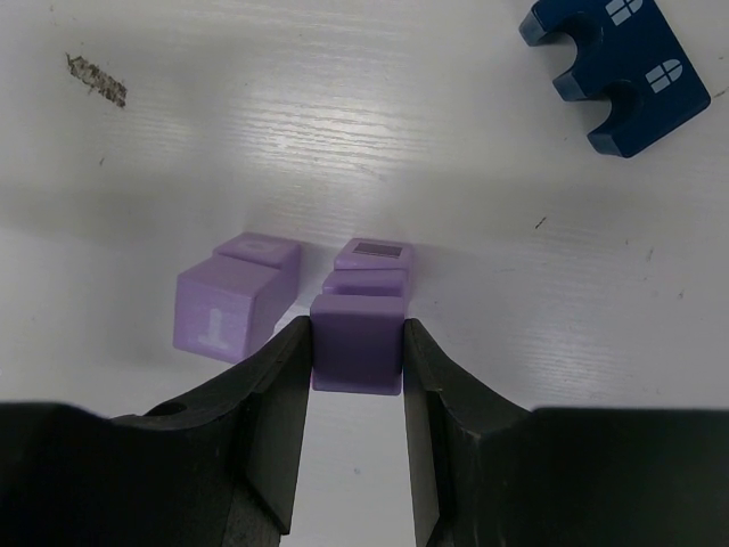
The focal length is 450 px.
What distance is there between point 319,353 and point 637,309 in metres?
0.14

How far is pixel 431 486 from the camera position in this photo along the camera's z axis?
0.07 metres

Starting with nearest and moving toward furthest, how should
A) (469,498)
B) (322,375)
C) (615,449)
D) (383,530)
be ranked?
1. (615,449)
2. (469,498)
3. (322,375)
4. (383,530)

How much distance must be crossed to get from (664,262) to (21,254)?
12.28 inches

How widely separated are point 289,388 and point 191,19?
0.16 metres

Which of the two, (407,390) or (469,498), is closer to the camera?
(469,498)

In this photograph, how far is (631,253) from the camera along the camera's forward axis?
0.19 meters

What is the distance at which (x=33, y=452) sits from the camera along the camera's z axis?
32mm

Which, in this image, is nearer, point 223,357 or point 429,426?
point 429,426

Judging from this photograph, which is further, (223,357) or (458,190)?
(458,190)

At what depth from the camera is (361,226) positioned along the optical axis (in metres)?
0.20

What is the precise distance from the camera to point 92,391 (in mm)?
254

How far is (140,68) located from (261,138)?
0.06 metres

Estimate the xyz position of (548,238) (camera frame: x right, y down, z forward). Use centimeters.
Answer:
(7.4, -1.3, 19.0)

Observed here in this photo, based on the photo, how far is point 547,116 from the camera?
17.6 centimetres

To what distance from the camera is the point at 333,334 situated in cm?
14.1

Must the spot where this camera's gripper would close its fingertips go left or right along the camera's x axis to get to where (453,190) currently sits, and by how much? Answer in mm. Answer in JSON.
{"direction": "right", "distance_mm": 39}

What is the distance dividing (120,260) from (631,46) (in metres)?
0.24

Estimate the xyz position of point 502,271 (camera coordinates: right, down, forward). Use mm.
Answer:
(57, 1, 197)

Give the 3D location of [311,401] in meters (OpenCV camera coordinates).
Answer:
(-0.033, 0.069, 0.233)

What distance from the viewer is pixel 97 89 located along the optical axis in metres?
0.20

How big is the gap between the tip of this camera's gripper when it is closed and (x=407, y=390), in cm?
3.7

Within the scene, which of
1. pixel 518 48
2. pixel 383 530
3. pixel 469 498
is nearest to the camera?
pixel 469 498

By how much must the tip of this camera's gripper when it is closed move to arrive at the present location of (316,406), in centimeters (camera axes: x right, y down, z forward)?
(-2.5, 5.2, 8.4)

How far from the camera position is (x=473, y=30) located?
17.1cm

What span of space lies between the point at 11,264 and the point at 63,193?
56mm

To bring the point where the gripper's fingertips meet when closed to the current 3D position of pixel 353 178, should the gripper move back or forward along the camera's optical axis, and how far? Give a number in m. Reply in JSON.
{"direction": "forward", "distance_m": 0.046}
